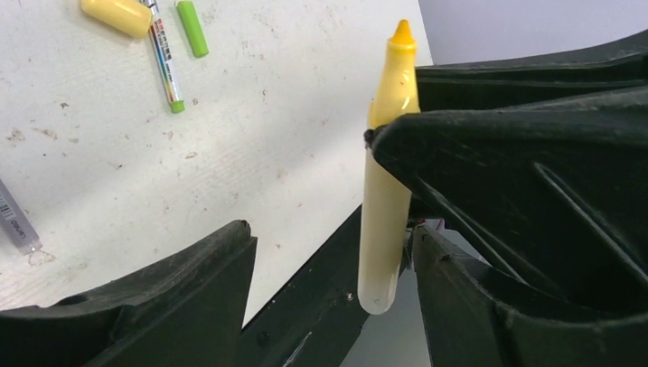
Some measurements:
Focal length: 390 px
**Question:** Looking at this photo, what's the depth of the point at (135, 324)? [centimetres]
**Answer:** 7 cm

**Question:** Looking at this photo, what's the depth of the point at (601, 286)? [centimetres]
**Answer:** 10 cm

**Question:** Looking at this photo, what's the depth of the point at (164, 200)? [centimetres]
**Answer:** 30 cm

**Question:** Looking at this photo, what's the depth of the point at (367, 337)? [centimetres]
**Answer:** 50 cm

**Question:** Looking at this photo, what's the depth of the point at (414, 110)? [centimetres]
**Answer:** 10 cm

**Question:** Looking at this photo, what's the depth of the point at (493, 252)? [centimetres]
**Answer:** 10 cm

